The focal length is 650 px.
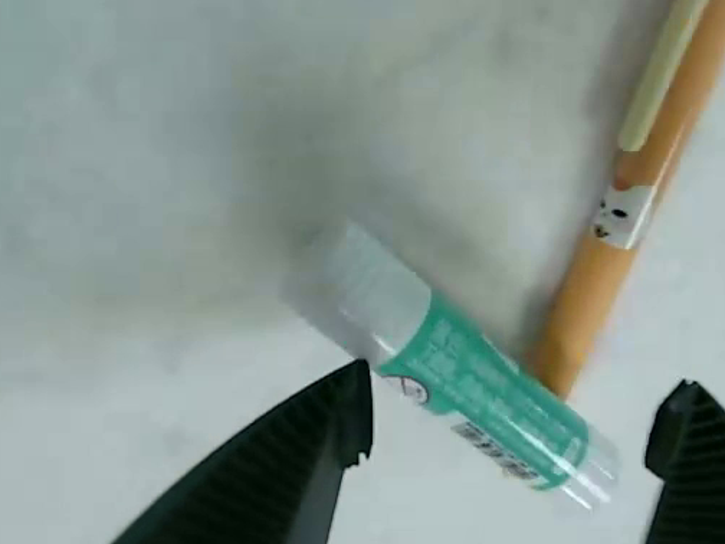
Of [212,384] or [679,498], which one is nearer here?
[679,498]

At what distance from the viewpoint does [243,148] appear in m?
0.148

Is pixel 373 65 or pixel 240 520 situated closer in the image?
pixel 240 520

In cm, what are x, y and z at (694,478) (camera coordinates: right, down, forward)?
(4.9, 3.1, 9.3)

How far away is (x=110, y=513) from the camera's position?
0.185 meters

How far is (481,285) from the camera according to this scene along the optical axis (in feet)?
0.572

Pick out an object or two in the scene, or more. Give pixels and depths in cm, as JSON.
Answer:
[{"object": "green-labelled glue stick", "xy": [463, 383], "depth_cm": 14.0}, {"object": "orange pen", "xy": [650, 166], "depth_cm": 15.0}]

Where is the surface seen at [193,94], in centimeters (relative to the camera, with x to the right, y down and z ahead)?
(-3.5, -3.7, 14.2)

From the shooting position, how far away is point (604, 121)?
158 millimetres

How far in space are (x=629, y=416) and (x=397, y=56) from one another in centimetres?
14.0

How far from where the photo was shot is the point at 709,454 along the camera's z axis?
0.319ft

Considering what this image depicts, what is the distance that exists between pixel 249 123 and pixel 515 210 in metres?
0.069

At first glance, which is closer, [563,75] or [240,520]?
[240,520]

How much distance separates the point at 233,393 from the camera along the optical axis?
176 millimetres

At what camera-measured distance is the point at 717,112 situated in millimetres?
165

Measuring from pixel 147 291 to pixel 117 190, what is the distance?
0.025 metres

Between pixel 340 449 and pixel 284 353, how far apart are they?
51mm

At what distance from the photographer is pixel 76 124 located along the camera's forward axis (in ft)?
0.462
